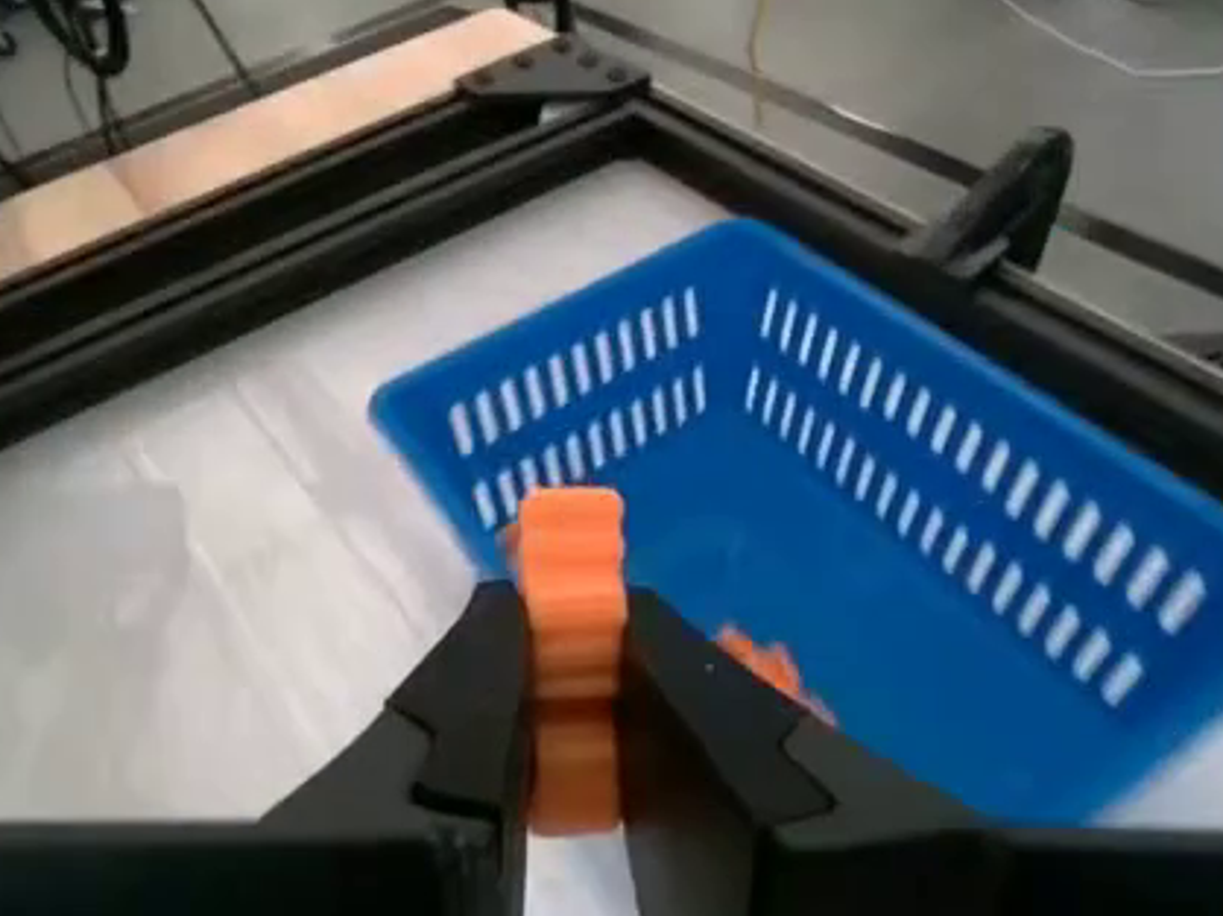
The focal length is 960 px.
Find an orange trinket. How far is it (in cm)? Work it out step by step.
Location: (566, 636)
Edge pixels: (563, 487), (584, 831)
Size in the image = √((584 − 563)² + (831 − 487)²) = 345 px
Real size ≈ 3.8 cm
Distance from the camera = focal length × real size / size in the image = 960 × 3.8 / 345 = 10.6 cm
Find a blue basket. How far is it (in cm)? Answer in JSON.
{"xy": [940, 572], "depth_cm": 23.1}
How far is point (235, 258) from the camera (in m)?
0.344
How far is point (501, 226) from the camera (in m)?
0.362
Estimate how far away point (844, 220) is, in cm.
30.6
